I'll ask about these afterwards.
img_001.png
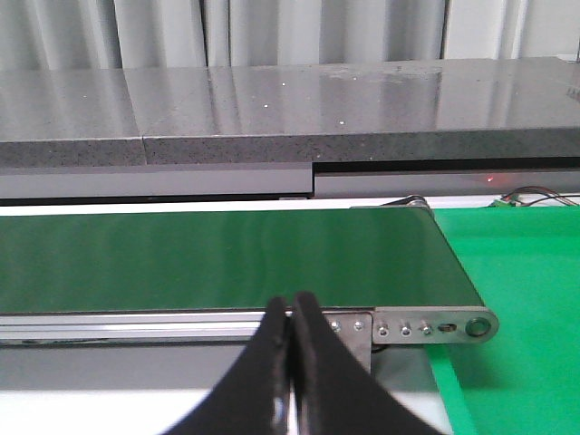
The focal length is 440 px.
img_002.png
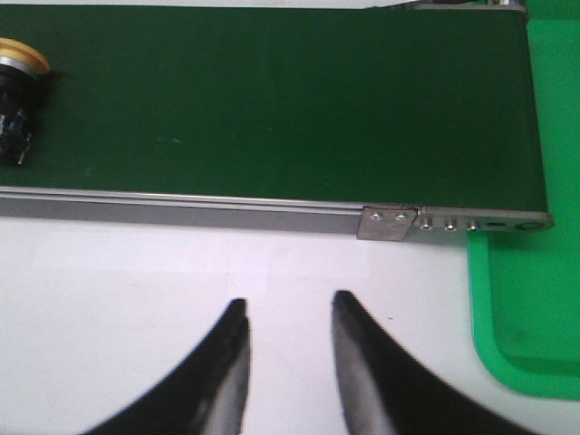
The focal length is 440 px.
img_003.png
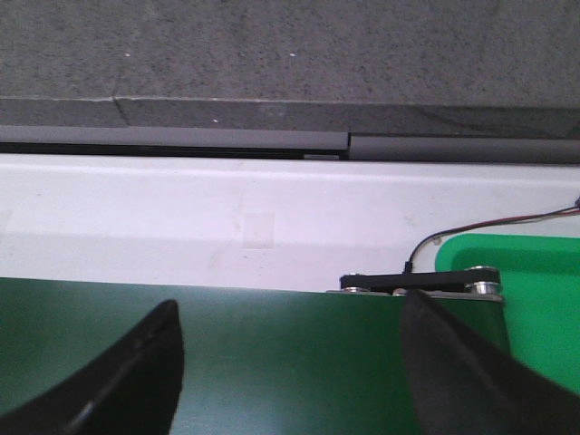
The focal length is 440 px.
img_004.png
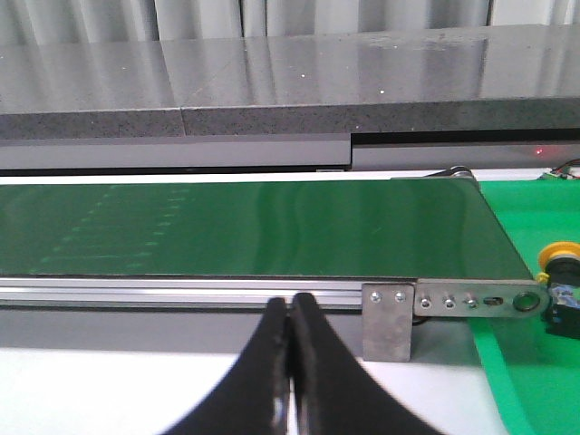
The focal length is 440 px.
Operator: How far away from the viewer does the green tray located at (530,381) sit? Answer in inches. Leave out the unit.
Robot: 11.4
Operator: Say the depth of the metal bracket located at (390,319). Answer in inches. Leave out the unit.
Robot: 11.8
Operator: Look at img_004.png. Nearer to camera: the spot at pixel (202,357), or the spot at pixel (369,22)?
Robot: spot at pixel (202,357)
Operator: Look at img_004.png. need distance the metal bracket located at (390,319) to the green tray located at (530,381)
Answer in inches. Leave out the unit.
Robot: 3.8
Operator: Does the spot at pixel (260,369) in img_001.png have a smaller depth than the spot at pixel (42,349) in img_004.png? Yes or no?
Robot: yes
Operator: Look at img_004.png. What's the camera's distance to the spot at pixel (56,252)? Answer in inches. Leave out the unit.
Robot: 13.5
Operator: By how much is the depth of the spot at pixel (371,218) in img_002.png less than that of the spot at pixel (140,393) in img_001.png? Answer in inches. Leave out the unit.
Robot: 1.7
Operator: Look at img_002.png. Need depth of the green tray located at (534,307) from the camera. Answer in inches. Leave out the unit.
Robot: 12.1
